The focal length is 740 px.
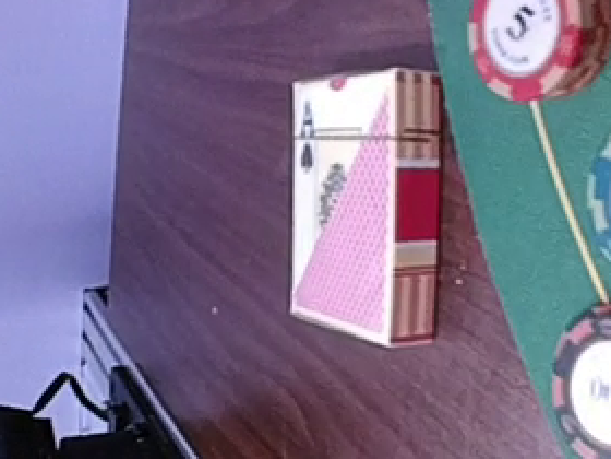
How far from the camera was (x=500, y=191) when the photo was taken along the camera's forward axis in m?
0.220

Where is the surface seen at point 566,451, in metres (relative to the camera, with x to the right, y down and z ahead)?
(0.076, 0.062, 0.198)

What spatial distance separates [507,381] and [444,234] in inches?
2.11

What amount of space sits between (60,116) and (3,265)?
0.468ft

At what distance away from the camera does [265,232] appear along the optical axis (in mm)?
357

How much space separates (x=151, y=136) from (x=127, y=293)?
0.435 feet

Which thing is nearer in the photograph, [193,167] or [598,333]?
[598,333]

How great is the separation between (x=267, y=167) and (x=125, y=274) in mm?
248

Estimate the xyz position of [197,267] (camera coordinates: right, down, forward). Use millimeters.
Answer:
(-64, 23, 434)

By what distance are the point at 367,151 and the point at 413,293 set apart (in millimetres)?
50

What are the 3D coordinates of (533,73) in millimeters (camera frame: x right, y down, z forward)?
(59, -39, 180)

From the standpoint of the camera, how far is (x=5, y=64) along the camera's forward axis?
55.3 centimetres

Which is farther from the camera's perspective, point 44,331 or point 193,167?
point 44,331

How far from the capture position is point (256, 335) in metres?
0.369

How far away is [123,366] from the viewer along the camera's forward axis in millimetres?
559

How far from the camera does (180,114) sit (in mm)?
446

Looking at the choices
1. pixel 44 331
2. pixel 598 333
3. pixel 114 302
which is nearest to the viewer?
pixel 598 333

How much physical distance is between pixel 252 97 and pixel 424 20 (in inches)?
5.23

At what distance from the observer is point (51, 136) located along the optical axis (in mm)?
594

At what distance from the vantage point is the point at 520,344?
0.704 ft

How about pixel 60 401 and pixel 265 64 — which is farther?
pixel 60 401

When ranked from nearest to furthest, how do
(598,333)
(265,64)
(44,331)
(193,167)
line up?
(598,333)
(265,64)
(193,167)
(44,331)

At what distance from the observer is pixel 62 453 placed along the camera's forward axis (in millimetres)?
454
